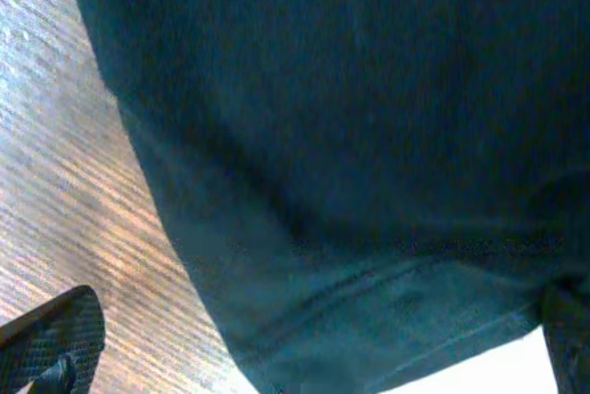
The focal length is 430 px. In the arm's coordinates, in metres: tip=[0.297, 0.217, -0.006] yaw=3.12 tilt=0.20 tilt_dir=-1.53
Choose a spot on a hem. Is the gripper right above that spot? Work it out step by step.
Hem: pixel (391, 301)
Where the gripper would land: (306, 303)
Error right in the picture ~ 0.019 m
Error up in the picture ~ 0.001 m
Picture right, in the arm's axes = (cos(yaw), sin(yaw)) = (cos(3.12), sin(3.12)) = (-1.000, 0.022)
Picture up, in the arm's axes = (-sin(yaw), cos(yaw)) = (-0.022, -1.000)
Move = error right * picture right + error up * picture up = 0.019 * (-1.000, 0.022) + 0.001 * (-0.022, -1.000) = (-0.019, -0.001) m
Target = tip + move = (0.297, 0.217) + (-0.019, -0.001) = (0.278, 0.216) m
Length of the move = sqrt((-0.019)**2 + (-0.001)**2) = 0.019 m
Lined up (within 0.02 m)? 0.019 < 0.02, so yes
